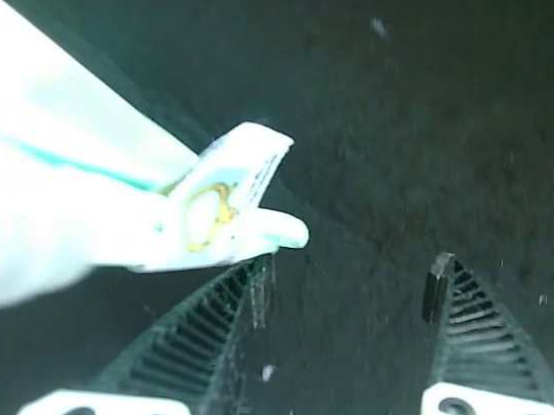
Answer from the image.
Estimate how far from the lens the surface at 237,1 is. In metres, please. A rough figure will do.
The surface at 237,1 sits about 0.24 m away.
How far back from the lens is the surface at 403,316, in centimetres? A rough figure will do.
Roughly 20 cm.
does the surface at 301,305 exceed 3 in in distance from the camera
Yep
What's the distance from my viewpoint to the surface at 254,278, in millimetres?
Close to 129 mm.
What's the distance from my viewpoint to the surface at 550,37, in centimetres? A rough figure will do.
Roughly 21 cm.
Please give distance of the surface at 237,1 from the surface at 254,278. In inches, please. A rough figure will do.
Somewhere around 7 in.
